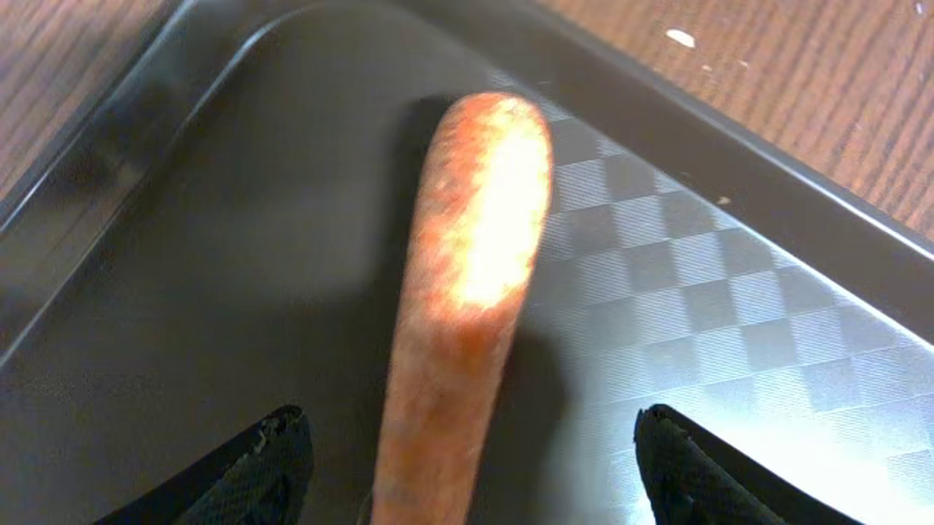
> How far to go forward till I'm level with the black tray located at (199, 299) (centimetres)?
3.8
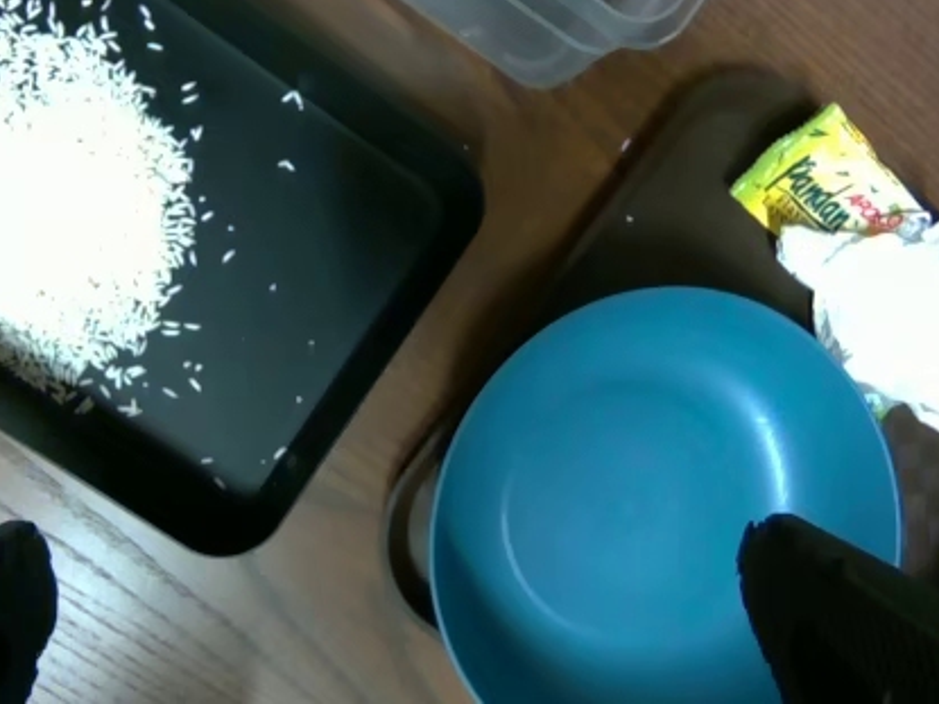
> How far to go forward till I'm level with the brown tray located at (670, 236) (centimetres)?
25.3
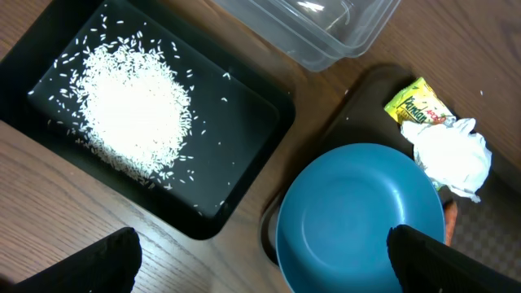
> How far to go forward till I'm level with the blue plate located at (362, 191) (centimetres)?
21.0
